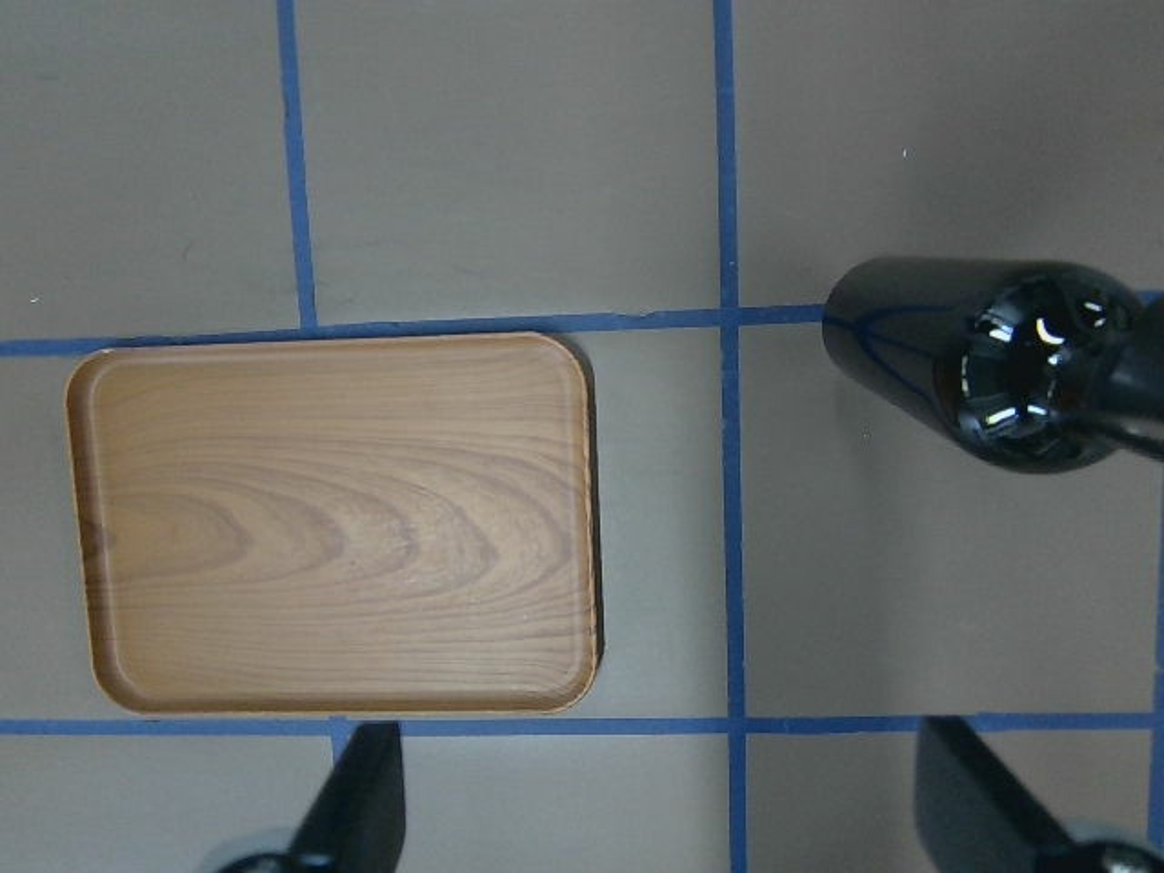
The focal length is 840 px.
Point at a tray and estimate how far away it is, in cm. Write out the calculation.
Pixel: (341, 526)
Endpoints: (81, 538), (592, 520)
Apparent span = √((592 - 81)² + (538 - 520)²) = 511 px
Real span ≈ 31.2 cm
Depth = focal length × real span / apparent span = 840 × 31.2 / 511 = 51.3 cm
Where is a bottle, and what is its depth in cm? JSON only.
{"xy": [1028, 359], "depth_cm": 26.8}
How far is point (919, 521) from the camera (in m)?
0.481
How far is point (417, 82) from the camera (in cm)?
47.3
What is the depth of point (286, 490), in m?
0.503
